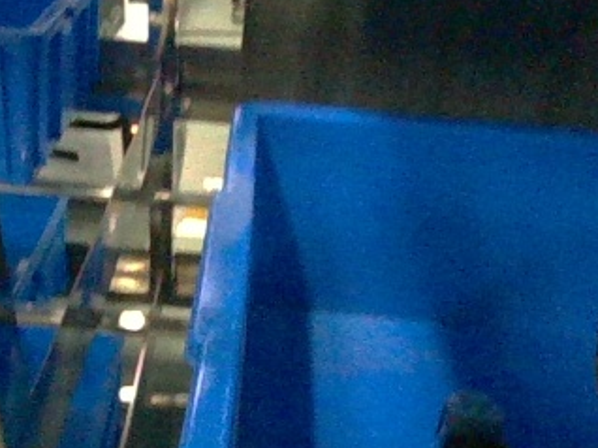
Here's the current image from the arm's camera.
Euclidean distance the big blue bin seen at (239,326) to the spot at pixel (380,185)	9.0 inches
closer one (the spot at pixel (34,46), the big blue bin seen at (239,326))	The big blue bin seen at (239,326)
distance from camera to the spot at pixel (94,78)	37.9 inches
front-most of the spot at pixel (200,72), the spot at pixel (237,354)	The spot at pixel (237,354)
